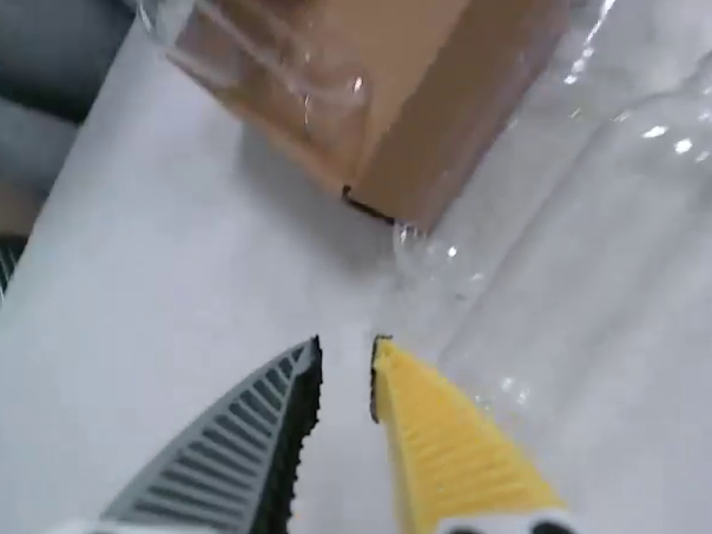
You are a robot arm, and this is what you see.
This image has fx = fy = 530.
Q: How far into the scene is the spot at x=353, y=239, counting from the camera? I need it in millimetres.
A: The depth is 239 millimeters.
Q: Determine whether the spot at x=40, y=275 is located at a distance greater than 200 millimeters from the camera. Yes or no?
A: Yes
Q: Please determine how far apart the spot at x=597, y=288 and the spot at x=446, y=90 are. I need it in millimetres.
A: That's roughly 79 millimeters.
